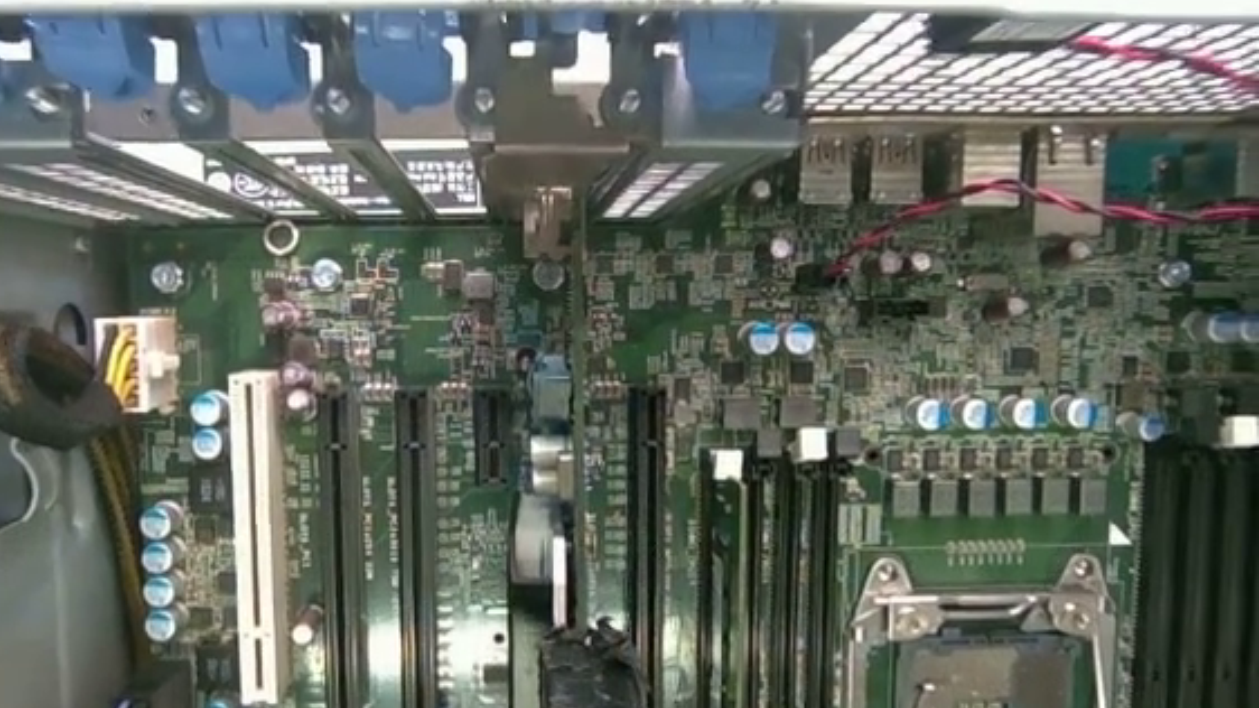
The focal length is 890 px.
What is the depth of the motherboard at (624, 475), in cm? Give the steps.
True size ≈ 27.3 cm
Edges: (142, 456), (1140, 496)
Size in pixels = √((1140 − 142)² + (496 − 456)²) = 999 px
Depth = focal length × true size ÷ size in pixels = 890 × 27.3 ÷ 999 = 24.3 cm
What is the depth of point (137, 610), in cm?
23.3
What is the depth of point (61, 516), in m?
0.210
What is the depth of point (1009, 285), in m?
0.237
